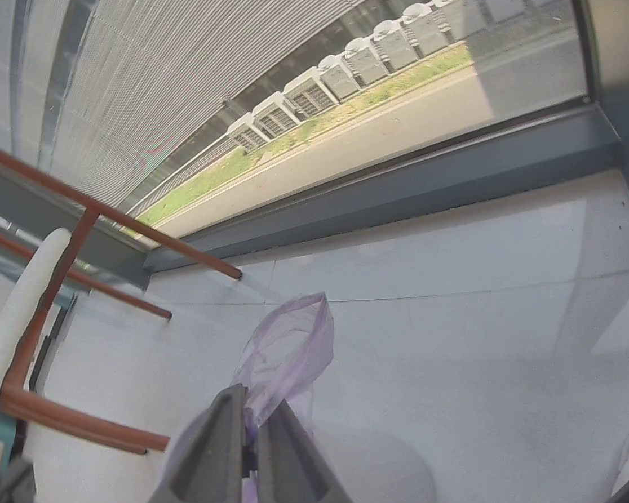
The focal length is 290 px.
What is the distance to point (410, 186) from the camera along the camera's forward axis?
45.4cm

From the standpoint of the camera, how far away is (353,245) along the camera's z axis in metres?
0.544

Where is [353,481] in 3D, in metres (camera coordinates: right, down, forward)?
(0.066, 0.308, 0.343)

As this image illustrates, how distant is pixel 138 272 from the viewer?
107.4cm

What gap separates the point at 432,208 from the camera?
0.451m

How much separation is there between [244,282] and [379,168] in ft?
1.334

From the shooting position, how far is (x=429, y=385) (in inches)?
14.15

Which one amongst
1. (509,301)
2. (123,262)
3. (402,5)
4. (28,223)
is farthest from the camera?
(123,262)

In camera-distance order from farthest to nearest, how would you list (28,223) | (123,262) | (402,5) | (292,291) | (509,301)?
1. (123,262)
2. (28,223)
3. (292,291)
4. (509,301)
5. (402,5)

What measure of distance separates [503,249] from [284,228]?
0.395 m

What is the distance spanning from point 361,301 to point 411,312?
0.291 ft

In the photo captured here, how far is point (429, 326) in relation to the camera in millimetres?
397

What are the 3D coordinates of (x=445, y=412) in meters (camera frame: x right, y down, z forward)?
(0.168, 0.195, 0.331)

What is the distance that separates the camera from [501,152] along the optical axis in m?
0.374

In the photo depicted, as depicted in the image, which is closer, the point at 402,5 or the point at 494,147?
the point at 402,5

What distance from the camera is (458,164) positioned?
1.359ft

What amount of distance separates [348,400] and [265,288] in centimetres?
31.0

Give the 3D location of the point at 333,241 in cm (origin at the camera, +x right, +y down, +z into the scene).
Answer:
(3.8, -2.0, 58.1)

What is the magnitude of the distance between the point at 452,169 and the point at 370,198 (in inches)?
5.52

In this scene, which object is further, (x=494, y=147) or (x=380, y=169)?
(x=380, y=169)

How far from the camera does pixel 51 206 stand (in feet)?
2.582

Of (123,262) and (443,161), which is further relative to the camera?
(123,262)

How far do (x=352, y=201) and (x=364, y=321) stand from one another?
203 millimetres
